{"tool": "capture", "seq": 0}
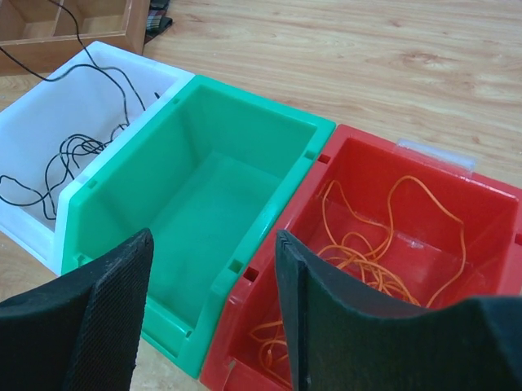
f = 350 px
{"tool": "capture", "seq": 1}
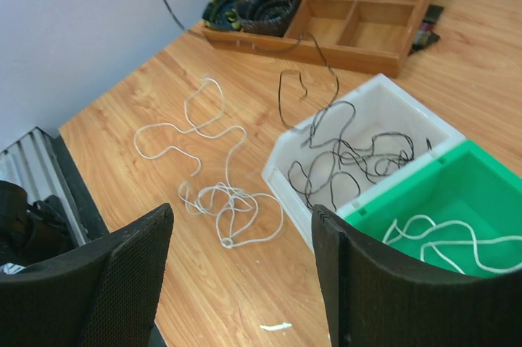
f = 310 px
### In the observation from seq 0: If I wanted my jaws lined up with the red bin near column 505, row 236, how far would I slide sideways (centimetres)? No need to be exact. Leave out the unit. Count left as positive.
-16

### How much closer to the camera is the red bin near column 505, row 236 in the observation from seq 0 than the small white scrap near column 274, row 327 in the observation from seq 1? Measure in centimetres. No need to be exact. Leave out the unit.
14

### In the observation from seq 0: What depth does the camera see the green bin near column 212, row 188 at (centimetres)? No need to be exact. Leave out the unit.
31

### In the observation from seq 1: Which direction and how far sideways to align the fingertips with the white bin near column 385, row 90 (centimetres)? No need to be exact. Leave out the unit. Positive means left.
-15

